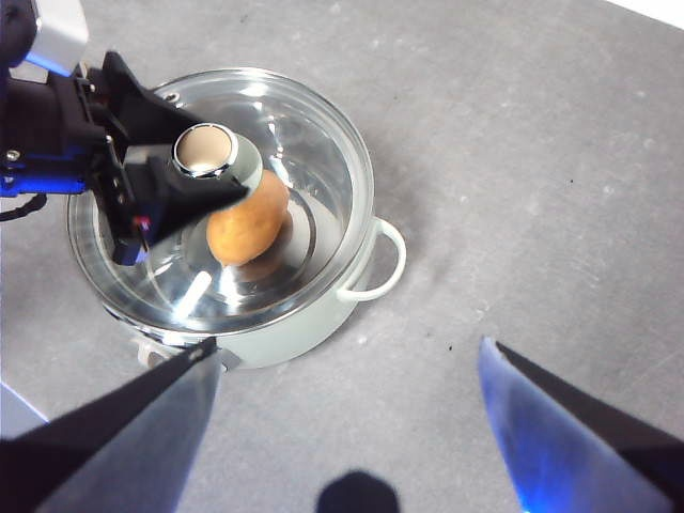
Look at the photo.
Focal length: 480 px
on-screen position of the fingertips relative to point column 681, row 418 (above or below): above
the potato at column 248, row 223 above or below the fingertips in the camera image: above
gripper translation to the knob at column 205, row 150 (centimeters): left: 9.8; up: 2.0; forward: 21.9
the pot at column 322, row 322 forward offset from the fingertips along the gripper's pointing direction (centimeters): 23.5
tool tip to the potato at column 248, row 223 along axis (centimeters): 27.4
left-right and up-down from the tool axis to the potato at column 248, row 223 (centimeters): left: 8.6; down: 5.0
